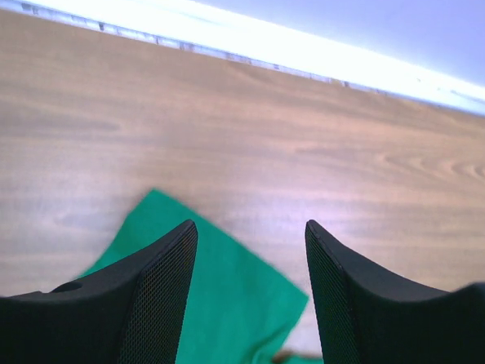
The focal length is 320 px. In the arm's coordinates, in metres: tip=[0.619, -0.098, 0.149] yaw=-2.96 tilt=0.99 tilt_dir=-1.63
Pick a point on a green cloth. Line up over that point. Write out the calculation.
Green cloth: pixel (245, 308)
Spot straight below the gripper: (205, 220)
Gap right in the image ≈ 0.034 m
Gap up in the image ≈ -0.074 m
Image right, in the arm's axes = (cos(yaw), sin(yaw)) = (cos(-2.96), sin(-2.96)) = (-0.984, -0.181)
Image up, in the arm's axes = (-sin(yaw), cos(yaw)) = (0.181, -0.984)
Move = gap right * image right + gap up * image up = 0.034 * (-0.984, -0.181) + (-0.074) * (0.181, -0.984) = (-0.047, 0.067) m
New position = tip + move = (0.619, -0.098) + (-0.047, 0.067) = (0.572, -0.031) m
Distance to move = sqrt((-0.047)^2 + 0.067^2) = 0.082 m
Already lined up (within 0.02 m)? 0.082 >= 0.02, so no
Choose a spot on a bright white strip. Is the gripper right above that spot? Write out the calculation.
Bright white strip: pixel (154, 12)
Spot straight below the gripper: (205, 220)
Gap right in the image ≈ -0.043 m
Gap up in the image ≈ 0.169 m
Image right, in the arm's axes = (cos(yaw), sin(yaw)) = (cos(-2.96), sin(-2.96)) = (-0.984, -0.181)
Image up, in the arm's axes = (-sin(yaw), cos(yaw)) = (0.181, -0.984)
Move = gap right * image right + gap up * image up = -0.043 * (-0.984, -0.181) + 0.169 * (0.181, -0.984) = (0.073, -0.159) m
New position = tip + move = (0.619, -0.098) + (0.073, -0.159) = (0.692, -0.257) m
Distance to move = sqrt(0.073^2 + (-0.159)^2) = 0.175 m
Lined up (within 0.02 m)? 0.175 >= 0.02, so no
